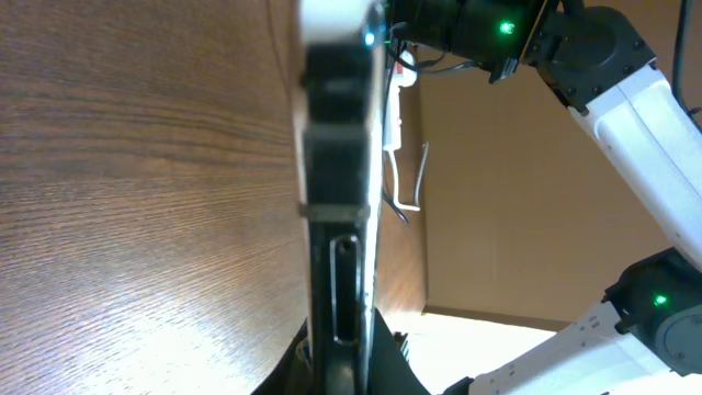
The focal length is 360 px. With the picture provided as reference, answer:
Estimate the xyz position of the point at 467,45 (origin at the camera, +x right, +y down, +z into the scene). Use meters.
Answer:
(0.101, -0.133, 0.309)

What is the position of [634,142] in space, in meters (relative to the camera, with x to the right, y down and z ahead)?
(0.226, -0.045, 0.282)

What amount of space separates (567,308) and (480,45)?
2.494ft

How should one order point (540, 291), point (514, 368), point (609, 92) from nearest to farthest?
point (609, 92), point (514, 368), point (540, 291)

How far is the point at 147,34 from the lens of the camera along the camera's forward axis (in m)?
0.192

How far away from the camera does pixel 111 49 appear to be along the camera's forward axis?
0.174 meters

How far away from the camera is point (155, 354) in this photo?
0.191 m

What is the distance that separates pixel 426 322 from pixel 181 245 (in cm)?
84.3

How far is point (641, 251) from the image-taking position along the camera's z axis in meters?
0.757

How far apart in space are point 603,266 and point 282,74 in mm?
823

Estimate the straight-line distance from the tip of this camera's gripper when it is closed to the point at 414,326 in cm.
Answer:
78.0

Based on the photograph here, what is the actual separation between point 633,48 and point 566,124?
604mm

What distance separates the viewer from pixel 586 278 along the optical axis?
0.803 meters

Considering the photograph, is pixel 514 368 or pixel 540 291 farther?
pixel 540 291

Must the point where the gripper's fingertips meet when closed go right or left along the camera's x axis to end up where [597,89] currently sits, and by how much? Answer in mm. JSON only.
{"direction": "right", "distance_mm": 194}

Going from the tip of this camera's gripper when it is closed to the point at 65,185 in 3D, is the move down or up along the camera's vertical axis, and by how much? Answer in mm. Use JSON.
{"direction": "up", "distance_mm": 39}

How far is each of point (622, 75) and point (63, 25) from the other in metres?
0.352

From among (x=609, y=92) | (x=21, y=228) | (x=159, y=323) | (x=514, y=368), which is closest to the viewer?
(x=21, y=228)

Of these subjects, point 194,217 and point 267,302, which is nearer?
point 194,217

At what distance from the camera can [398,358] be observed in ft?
0.217

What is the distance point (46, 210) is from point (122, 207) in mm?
32

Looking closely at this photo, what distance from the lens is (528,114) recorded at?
82.8cm

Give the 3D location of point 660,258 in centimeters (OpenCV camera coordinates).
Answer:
(29.7, 5.7, 33.8)

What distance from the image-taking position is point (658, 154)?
11.02 inches

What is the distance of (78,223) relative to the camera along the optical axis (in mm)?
158

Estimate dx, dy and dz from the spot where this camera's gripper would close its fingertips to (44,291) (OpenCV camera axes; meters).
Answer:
(-0.126, 0.005, 0.050)
